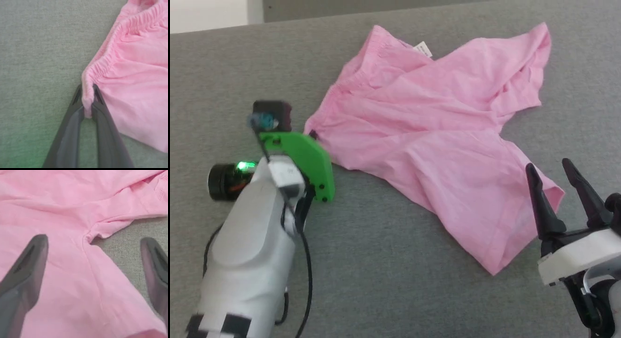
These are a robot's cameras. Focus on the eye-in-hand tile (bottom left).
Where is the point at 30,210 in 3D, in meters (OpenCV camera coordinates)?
(-0.056, -0.046, 0.245)

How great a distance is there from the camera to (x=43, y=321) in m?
0.174

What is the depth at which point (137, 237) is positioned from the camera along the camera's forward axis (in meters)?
0.224

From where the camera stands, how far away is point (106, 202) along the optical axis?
9.67 inches

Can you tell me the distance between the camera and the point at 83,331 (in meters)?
0.169

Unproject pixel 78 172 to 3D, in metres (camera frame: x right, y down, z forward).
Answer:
(-0.006, -0.094, 0.262)

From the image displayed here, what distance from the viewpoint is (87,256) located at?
0.202 m

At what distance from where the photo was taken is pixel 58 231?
0.224m

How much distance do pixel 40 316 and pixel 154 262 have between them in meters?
0.106

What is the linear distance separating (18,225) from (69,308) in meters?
0.101

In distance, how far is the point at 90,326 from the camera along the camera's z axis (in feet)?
0.556

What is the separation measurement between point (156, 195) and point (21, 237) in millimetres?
145

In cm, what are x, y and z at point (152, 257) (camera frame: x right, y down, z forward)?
(2.9, 0.1, 9.9)

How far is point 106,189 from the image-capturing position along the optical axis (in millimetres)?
251

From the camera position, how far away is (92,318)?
6.75 inches

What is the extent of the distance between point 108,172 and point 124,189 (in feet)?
0.098

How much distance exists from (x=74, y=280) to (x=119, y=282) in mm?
35

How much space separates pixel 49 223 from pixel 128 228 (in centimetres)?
7.9
